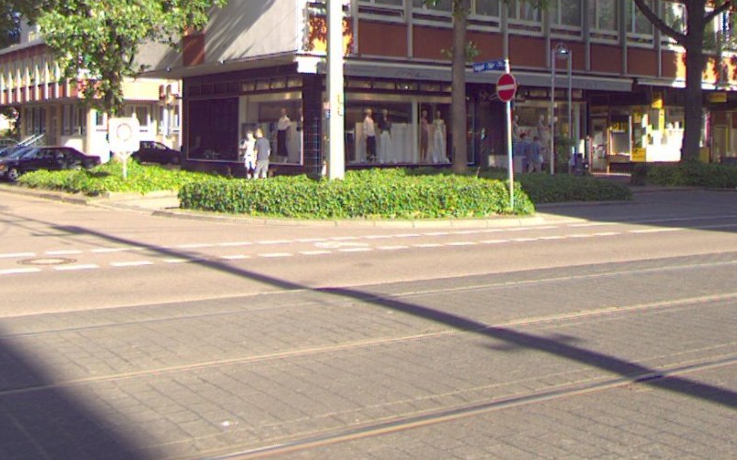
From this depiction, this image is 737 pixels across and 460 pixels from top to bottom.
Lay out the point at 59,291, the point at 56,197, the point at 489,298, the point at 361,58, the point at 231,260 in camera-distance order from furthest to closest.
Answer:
the point at 361,58 > the point at 56,197 > the point at 231,260 > the point at 59,291 > the point at 489,298

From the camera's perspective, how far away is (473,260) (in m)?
12.4

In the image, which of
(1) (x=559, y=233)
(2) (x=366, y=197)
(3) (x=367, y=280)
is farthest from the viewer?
(2) (x=366, y=197)

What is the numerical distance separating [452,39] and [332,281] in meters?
15.8

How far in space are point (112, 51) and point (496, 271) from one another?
19069 mm

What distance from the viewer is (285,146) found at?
3189cm

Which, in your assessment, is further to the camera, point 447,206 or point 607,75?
point 607,75

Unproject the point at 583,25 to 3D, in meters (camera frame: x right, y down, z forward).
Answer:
(8.24, -7.57, 34.84)

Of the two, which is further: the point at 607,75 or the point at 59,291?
the point at 607,75

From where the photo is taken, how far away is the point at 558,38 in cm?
3412

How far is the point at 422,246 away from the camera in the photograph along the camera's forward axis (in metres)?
14.0

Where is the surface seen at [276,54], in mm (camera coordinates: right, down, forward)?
(-3083, -5630, 29392)

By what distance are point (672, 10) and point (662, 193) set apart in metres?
9.57

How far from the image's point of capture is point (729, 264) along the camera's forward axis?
11361 millimetres

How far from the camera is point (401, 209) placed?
19.0 meters

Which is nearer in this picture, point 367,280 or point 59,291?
point 59,291

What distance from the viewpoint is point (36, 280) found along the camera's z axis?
1042 centimetres

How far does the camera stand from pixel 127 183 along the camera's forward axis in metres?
25.9

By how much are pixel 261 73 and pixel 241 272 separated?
21.9 metres

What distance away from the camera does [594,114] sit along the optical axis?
4283cm

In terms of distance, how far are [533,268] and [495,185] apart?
27.7 ft

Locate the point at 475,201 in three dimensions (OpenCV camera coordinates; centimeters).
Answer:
(226, -60, 1948)

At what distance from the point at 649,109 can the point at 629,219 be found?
34669 mm
